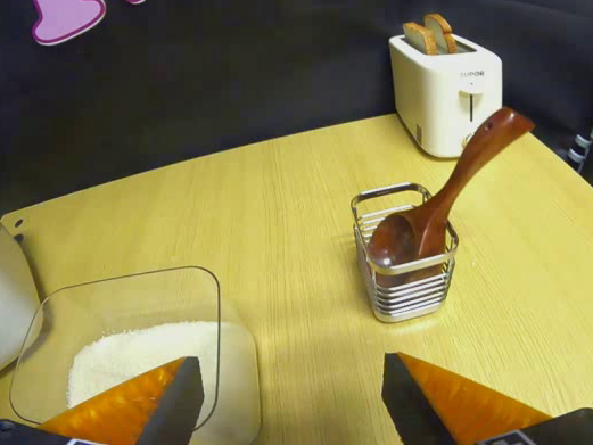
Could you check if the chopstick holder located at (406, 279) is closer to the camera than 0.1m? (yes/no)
no
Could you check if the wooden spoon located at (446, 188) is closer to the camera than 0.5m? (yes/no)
yes
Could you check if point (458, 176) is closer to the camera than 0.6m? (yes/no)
yes
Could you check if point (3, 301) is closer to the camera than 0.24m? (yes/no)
no
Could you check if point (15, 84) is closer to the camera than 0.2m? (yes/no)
no
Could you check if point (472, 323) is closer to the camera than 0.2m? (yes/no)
no
